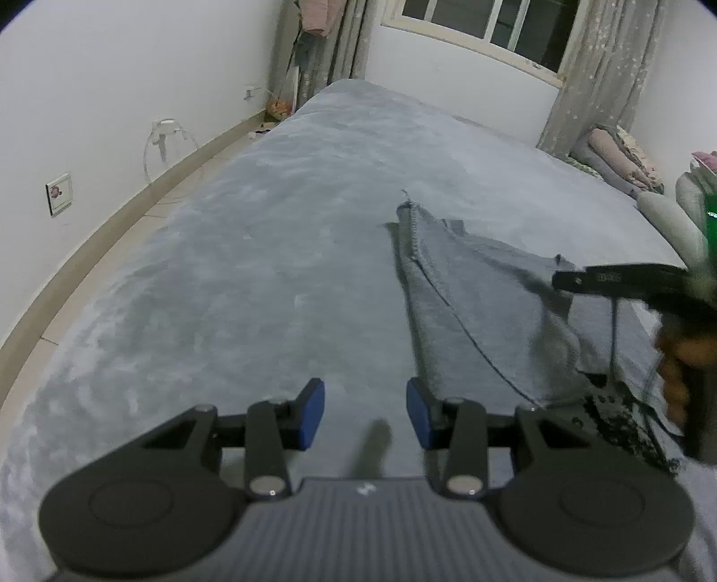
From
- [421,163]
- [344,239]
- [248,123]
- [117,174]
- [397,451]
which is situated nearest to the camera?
[397,451]

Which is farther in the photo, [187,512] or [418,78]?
[418,78]

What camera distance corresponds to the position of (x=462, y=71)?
185.7 cm

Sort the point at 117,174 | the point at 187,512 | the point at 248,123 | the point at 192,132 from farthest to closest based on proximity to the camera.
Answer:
the point at 248,123, the point at 192,132, the point at 117,174, the point at 187,512

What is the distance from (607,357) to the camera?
0.278 m

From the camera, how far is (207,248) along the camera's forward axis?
241 mm

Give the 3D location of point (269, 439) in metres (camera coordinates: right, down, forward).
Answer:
(-0.024, 0.034, 0.076)

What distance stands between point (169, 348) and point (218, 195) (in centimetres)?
19.1

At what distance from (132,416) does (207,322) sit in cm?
7.8

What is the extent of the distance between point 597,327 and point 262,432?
368mm

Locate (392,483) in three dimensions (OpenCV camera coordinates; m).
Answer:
(0.005, 0.037, 0.060)

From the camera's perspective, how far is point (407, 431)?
0.583 feet

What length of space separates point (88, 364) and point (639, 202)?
1.783 meters

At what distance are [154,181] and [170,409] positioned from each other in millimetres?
1217

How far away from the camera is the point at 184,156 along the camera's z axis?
45.88 inches

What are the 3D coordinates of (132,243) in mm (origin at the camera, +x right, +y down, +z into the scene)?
(-761, -192, 882)

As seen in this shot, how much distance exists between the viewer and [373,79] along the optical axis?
1956 mm

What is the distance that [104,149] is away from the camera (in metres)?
0.683

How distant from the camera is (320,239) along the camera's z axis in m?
0.288

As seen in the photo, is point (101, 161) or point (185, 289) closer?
point (185, 289)

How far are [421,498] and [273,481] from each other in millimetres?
30

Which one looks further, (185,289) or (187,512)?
(185,289)

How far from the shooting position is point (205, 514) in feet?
0.150
